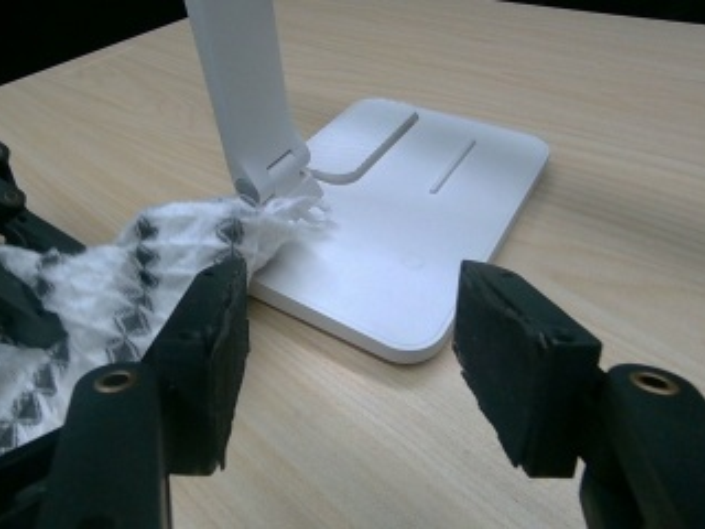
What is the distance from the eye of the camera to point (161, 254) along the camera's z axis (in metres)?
0.168

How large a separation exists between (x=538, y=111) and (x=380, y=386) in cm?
23.7

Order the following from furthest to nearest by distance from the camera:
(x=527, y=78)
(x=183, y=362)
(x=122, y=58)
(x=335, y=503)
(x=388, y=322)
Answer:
(x=122, y=58) > (x=527, y=78) > (x=388, y=322) > (x=335, y=503) > (x=183, y=362)

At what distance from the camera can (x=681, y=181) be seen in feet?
0.863

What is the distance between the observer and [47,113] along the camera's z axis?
14.63 inches

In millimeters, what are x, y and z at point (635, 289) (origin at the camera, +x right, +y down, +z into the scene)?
(116, 10, 208)

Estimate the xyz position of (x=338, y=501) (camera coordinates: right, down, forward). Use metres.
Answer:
(-0.005, 0.073, 0.148)

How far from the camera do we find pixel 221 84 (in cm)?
17.1

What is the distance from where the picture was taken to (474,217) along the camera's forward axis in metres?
0.226

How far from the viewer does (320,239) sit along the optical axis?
0.217 meters

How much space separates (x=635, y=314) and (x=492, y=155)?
0.352ft

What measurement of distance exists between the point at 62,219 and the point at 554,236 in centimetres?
26.4

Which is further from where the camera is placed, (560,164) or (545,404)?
(560,164)

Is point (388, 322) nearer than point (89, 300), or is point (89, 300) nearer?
point (89, 300)

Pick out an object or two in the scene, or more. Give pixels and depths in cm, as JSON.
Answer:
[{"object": "cloth", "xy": [98, 298], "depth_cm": 15.7}, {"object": "lamp post", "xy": [245, 89], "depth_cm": 18.0}]

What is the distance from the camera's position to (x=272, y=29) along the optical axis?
0.182 meters

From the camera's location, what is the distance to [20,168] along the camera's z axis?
0.309 metres

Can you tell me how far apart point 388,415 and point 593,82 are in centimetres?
30.5
